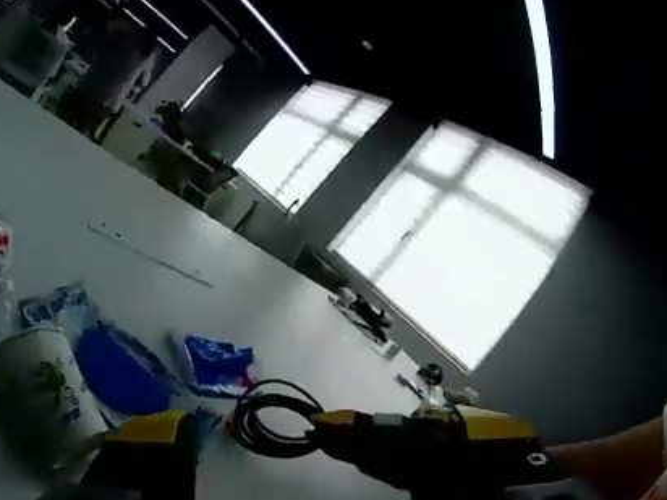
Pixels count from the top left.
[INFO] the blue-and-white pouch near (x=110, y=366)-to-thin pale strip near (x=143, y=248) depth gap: 0.3 m
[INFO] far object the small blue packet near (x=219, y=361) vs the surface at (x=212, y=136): The surface at (x=212, y=136)
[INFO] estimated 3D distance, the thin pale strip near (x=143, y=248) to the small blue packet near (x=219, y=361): 0.3 m
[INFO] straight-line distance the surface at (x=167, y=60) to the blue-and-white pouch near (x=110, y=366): 5.9 m
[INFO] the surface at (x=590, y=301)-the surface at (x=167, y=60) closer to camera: The surface at (x=590, y=301)
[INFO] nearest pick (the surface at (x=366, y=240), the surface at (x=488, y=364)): The surface at (x=488, y=364)
